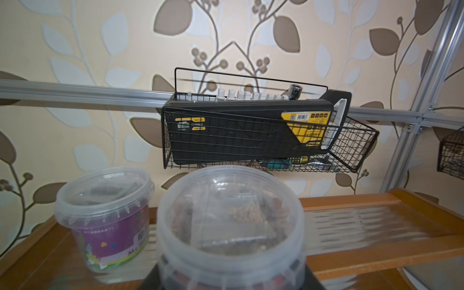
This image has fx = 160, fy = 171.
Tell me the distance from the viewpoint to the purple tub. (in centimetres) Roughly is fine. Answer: 12 centimetres
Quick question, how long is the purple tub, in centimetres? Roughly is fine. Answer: 9 centimetres
